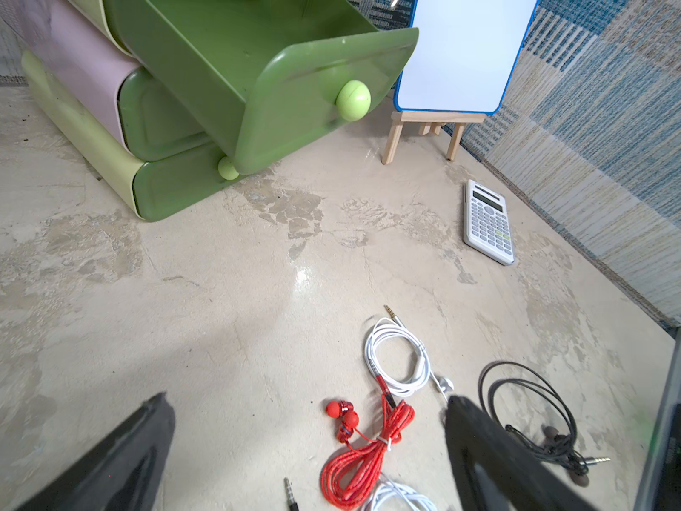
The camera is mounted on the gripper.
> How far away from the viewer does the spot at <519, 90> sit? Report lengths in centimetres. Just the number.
63.8
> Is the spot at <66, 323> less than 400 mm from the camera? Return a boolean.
true
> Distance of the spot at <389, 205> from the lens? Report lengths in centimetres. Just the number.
44.9
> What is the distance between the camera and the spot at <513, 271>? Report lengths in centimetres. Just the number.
47.4
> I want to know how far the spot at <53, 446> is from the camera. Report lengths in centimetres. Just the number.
16.7
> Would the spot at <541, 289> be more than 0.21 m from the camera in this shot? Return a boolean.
true
